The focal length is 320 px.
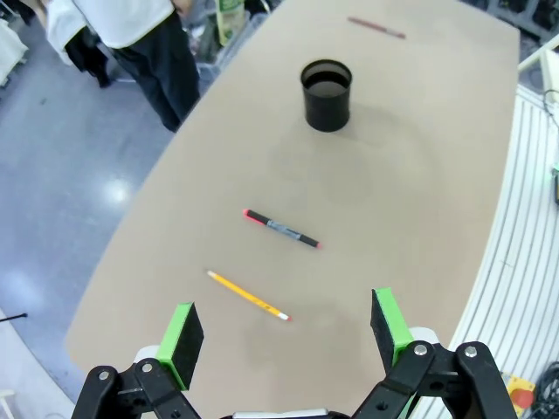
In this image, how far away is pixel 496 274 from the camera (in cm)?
54.6

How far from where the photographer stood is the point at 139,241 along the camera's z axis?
536 mm

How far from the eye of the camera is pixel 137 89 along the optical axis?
1922mm

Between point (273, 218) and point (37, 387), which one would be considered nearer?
point (273, 218)

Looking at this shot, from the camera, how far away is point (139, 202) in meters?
0.560

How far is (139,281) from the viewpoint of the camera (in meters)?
0.513

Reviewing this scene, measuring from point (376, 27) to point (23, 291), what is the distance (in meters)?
2.400

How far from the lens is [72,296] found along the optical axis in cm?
153.8

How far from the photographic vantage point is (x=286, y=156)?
0.542 metres

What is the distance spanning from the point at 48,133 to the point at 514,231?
284.3 cm

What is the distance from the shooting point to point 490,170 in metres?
0.479

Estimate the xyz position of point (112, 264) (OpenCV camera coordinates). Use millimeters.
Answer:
(-314, 92, 531)

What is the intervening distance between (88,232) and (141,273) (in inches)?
56.62

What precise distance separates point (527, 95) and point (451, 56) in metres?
0.340

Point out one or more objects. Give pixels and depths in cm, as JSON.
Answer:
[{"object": "thin yellow-orange pencil", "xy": [246, 296], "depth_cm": 47.4}]

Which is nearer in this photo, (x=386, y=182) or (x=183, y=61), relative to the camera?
(x=386, y=182)

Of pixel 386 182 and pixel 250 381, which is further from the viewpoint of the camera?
pixel 386 182

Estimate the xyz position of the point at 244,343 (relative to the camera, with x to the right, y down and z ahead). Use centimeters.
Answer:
(-5.5, 19.6, 45.8)
